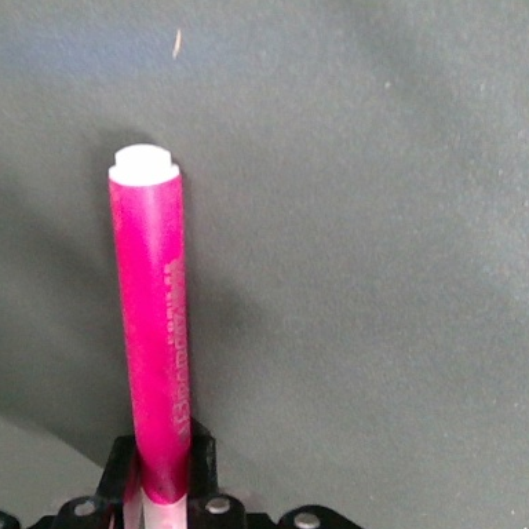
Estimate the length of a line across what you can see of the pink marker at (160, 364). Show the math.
Actual size ≈ 1.4 cm
Endpoints: (129, 367), (187, 363)
Size in pixels = √((187 - 129)² + (367 - 363)²) = 58 px
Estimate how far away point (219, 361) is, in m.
0.14
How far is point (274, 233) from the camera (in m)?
0.13
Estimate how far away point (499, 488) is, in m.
0.15
